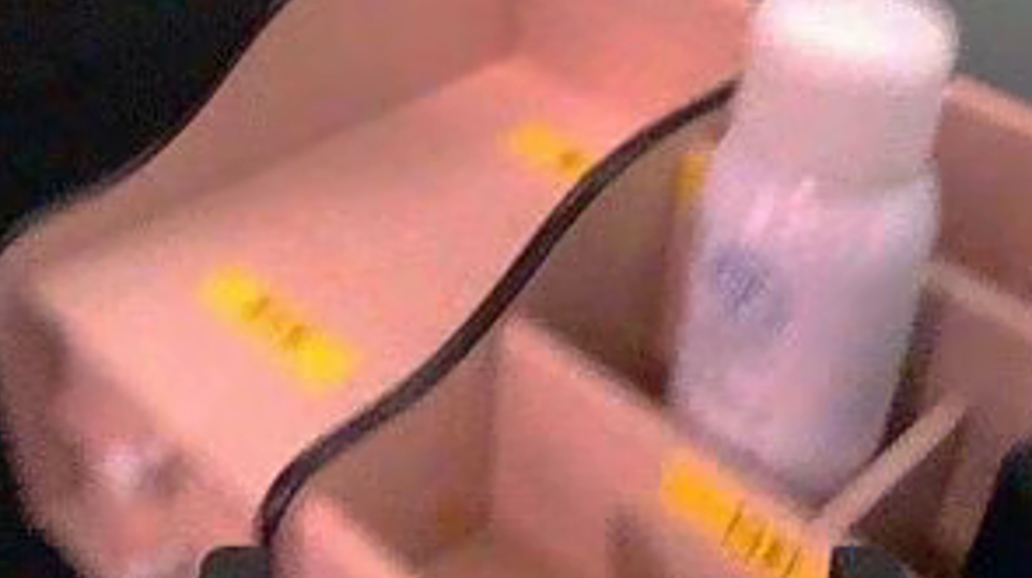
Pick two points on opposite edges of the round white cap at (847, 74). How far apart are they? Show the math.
Real size ~ 3.2 cm
Opposite edges: (750, 50), (940, 97)
Apparent size = sqrt((940 - 750)**2 + (97 - 50)**2) = 196 px
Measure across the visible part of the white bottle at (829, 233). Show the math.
Real size ~ 4.0 cm
Opposite edges: (704, 201), (925, 258)
Apparent size = sqrt((925 - 704)**2 + (258 - 201)**2) = 228 px
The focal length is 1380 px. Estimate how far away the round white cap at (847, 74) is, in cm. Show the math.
Distance from the camera = focal length * real size / apparent size = 1380 * 3.2 / 196 = 22.5 cm
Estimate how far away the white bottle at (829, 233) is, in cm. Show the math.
Distance from the camera = focal length * real size / apparent size = 1380 * 4.0 / 228 = 24.2 cm
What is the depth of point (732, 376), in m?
0.262
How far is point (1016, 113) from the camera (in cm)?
31.8
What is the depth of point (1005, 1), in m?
0.411
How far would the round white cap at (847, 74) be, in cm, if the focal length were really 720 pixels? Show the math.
Distance from the camera = focal length * real size / apparent size = 720 * 3.2 / 196 = 11.8 cm
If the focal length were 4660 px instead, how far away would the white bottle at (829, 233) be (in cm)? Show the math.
Distance from the camera = focal length * real size / apparent size = 4660 * 4.0 / 228 = 81.8 cm
